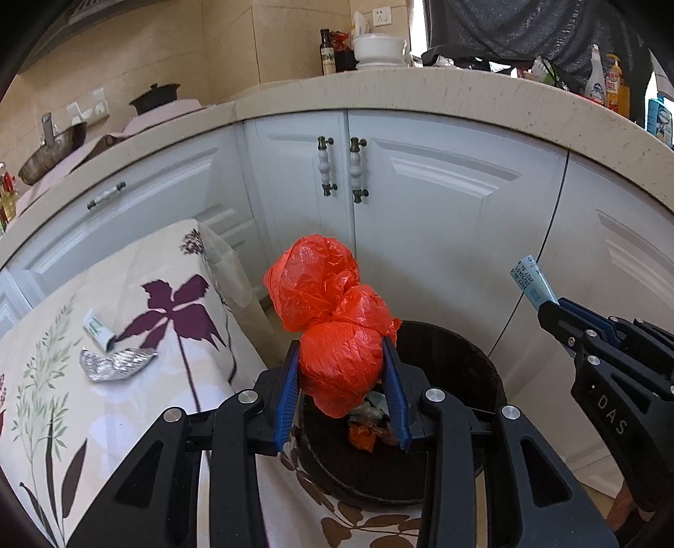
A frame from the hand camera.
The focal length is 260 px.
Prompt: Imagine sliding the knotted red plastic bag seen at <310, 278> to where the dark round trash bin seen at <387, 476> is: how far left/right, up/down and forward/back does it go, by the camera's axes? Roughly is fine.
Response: right by 3 inches, down by 11 inches and forward by 7 inches

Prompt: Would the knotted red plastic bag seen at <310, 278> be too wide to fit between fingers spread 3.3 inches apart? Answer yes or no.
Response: no

